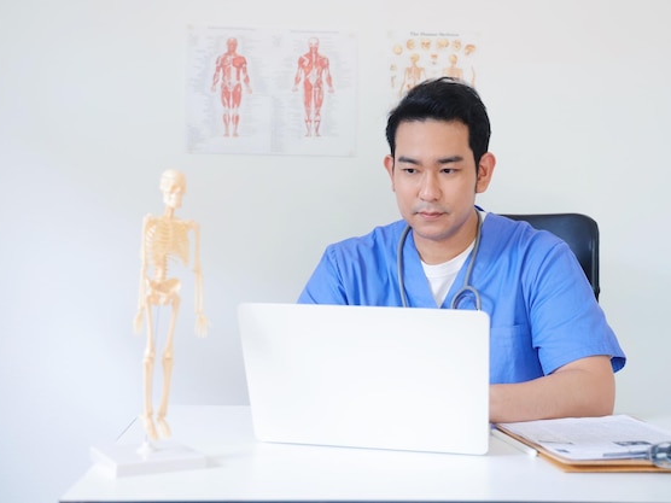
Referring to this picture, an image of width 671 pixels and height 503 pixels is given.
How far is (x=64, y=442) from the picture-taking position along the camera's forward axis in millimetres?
2434

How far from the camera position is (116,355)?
95.8 inches

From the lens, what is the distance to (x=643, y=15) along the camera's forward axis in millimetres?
2509

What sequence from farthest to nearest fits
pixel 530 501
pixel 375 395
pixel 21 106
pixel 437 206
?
1. pixel 21 106
2. pixel 437 206
3. pixel 375 395
4. pixel 530 501

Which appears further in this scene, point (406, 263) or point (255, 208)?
point (255, 208)

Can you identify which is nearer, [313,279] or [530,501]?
[530,501]

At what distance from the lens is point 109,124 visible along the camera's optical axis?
94.9 inches

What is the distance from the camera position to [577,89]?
2.50m

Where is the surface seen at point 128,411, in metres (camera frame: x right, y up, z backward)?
(-0.57, -0.45, -2.43)

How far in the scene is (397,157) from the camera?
183cm

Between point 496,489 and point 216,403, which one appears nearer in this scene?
point 496,489

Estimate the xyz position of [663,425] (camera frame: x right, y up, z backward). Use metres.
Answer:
(0.56, -0.30, -1.50)

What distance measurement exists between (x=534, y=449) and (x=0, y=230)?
171 cm

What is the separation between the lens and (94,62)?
240 centimetres

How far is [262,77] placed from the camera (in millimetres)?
2437

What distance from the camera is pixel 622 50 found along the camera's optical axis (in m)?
2.51

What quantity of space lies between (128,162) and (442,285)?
1031mm

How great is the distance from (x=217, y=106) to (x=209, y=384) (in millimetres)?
777

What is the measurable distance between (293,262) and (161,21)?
0.76m

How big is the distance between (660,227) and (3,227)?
6.10 ft

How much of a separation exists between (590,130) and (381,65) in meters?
0.63

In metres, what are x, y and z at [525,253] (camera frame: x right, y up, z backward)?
(0.39, 0.00, -1.82)

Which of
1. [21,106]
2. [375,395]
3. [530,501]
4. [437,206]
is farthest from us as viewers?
[21,106]
